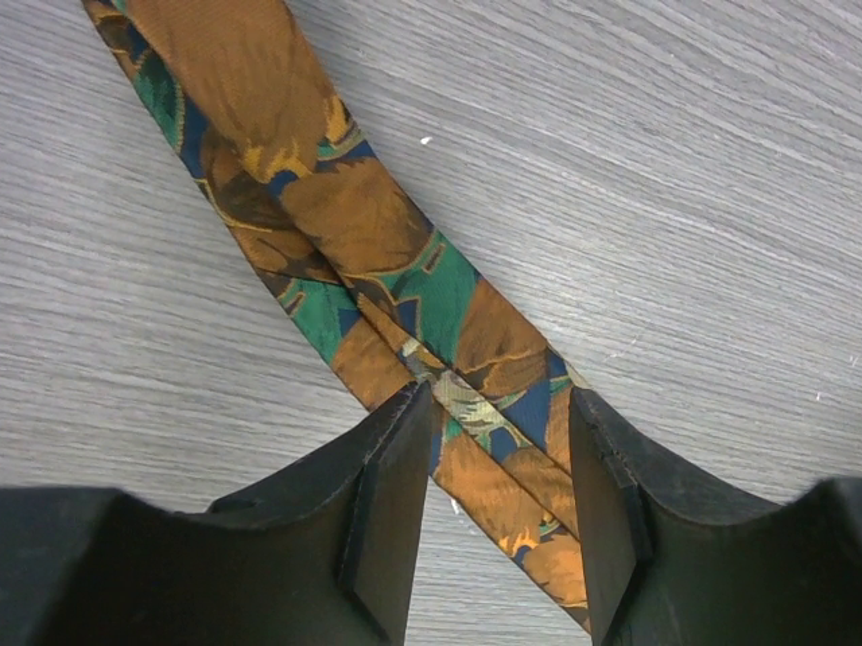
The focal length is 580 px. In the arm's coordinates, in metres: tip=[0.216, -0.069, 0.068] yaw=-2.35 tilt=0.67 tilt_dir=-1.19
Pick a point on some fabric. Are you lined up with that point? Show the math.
Fabric: pixel (399, 312)
Spot straight below the gripper: (453, 341)
Error right in the image ~ -0.018 m
Error up in the image ~ 0.011 m
Image right, in the arm's axes = (cos(yaw), sin(yaw)) = (cos(-2.35), sin(-2.35)) = (-0.703, -0.711)
Image up, in the arm's axes = (-sin(yaw), cos(yaw)) = (0.711, -0.703)
Move = error right * image right + error up * image up = -0.018 * (-0.703, -0.711) + 0.011 * (0.711, -0.703) = (0.020, 0.005) m
Goal = tip + move = (0.216, -0.069) + (0.020, 0.005) = (0.236, -0.064) m
Length of the move = sqrt(0.020**2 + 0.005**2) = 0.021 m
Lined up (within 0.02 m)? 0.021 >= 0.02, so no
